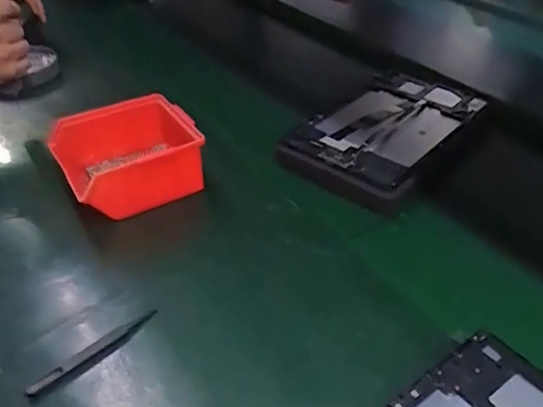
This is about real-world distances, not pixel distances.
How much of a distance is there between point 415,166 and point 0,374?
42.1 cm

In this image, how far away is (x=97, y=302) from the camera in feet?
1.456

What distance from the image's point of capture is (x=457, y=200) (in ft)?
1.911

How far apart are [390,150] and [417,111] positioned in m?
0.105

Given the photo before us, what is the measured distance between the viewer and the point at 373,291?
0.450 metres

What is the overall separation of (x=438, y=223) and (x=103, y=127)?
36.0cm

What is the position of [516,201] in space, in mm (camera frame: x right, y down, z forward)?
(286, -2, 627)

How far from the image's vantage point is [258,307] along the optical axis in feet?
1.438

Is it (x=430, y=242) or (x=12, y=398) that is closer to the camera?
(x=12, y=398)

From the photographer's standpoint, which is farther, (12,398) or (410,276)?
(410,276)

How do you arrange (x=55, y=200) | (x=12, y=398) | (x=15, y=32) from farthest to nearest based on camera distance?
1. (x=15, y=32)
2. (x=55, y=200)
3. (x=12, y=398)

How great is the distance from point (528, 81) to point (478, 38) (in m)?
0.190

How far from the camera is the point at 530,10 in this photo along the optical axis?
110.7 centimetres

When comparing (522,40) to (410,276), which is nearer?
(410,276)

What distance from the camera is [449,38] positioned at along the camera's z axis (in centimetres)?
137.3

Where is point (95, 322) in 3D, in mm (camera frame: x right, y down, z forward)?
(-141, 95, 428)

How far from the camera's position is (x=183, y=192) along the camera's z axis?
0.549 m

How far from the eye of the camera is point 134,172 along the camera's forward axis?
493 millimetres

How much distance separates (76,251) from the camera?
1.625ft

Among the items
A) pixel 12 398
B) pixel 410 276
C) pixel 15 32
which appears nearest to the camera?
pixel 12 398

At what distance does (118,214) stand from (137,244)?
0.045 metres

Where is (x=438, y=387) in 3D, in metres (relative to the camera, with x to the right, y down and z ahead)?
(0.110, 0.122, 0.354)

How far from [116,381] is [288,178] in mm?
260
